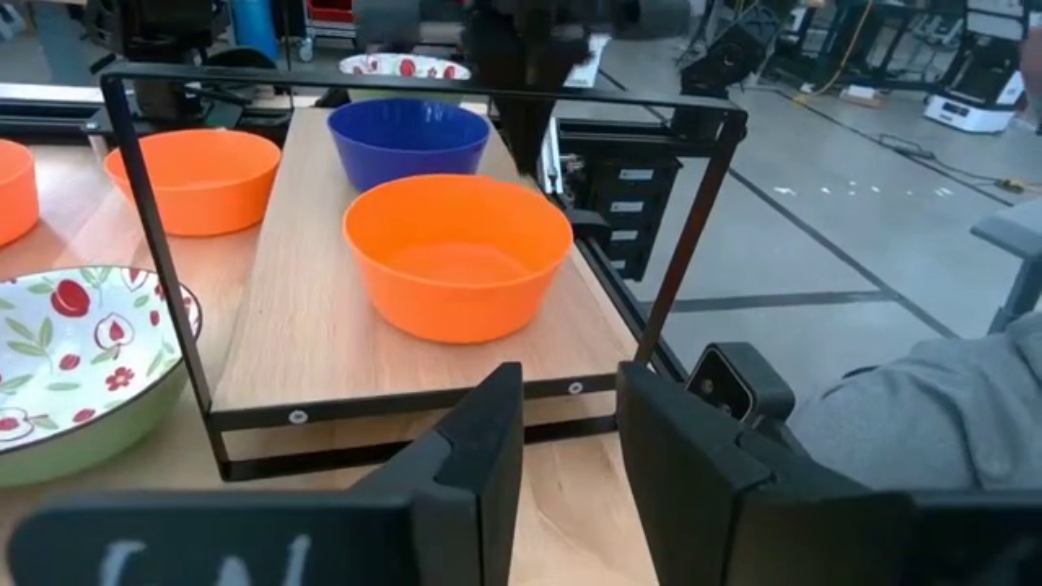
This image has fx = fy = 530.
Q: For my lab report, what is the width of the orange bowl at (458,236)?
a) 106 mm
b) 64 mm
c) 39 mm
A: a)
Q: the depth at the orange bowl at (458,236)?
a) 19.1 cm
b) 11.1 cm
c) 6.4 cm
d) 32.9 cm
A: d)
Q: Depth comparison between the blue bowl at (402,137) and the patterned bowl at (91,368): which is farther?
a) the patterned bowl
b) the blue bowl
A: b)
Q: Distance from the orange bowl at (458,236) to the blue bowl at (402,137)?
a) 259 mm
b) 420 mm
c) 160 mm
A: c)
